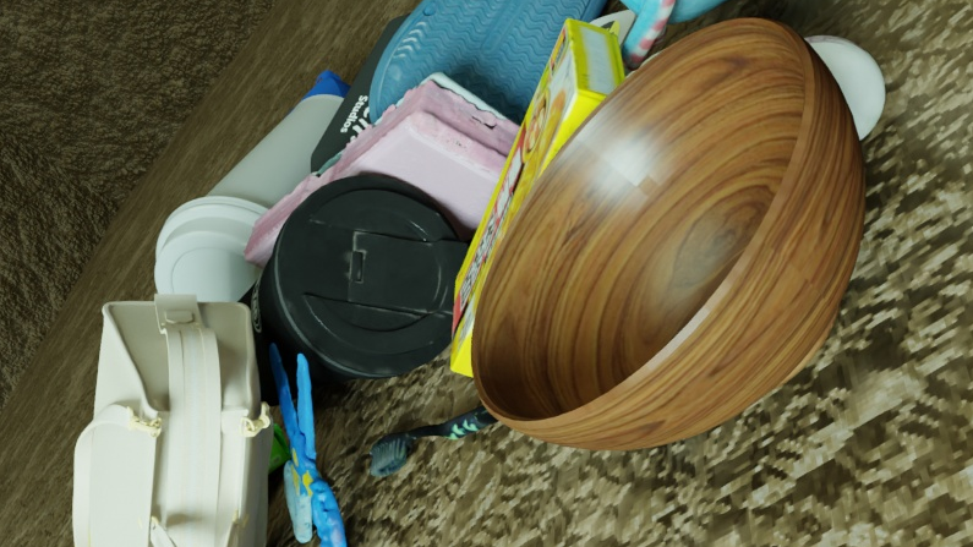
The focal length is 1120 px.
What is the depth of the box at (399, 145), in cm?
66.6
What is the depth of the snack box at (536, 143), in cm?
49.8
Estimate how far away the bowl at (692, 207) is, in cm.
35.6
